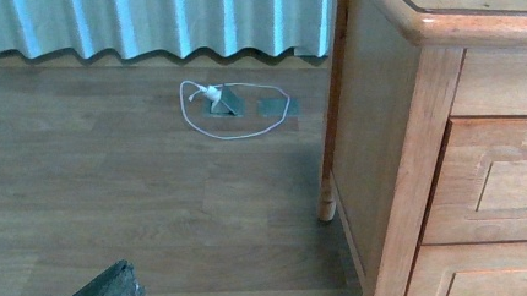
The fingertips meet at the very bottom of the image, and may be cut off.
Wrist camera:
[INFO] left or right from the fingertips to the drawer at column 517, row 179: right
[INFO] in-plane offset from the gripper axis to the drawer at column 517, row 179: right by 9in and down by 7in
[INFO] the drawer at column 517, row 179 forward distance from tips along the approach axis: 13in
